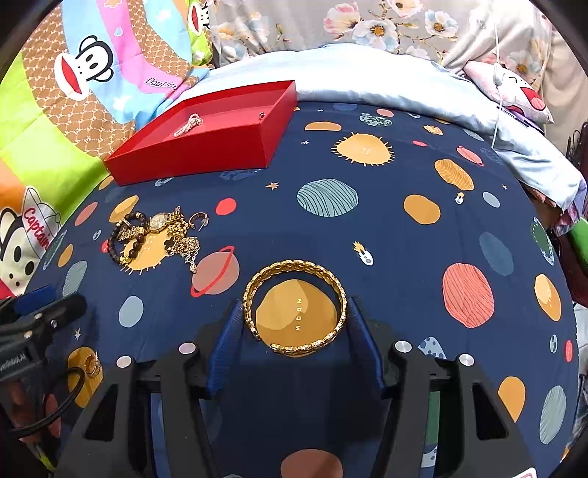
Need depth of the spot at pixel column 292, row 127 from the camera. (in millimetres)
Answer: The depth is 284 millimetres.
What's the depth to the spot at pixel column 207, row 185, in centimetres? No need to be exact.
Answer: That's 21 centimetres.
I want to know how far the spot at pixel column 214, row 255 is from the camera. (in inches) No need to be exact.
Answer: 6 inches, roughly.
